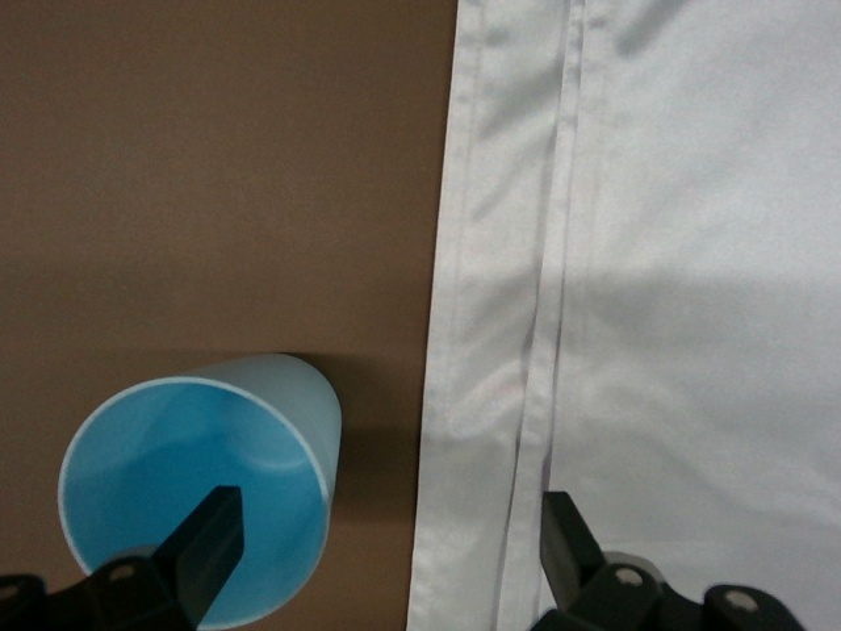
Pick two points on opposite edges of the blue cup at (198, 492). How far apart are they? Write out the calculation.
Real size ≈ 7.7 cm
Edges: (59, 492), (333, 492)
Size in pixels = 333 - 59 = 274 px
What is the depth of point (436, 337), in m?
0.217
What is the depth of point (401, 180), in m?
0.209
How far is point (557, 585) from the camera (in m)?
0.129
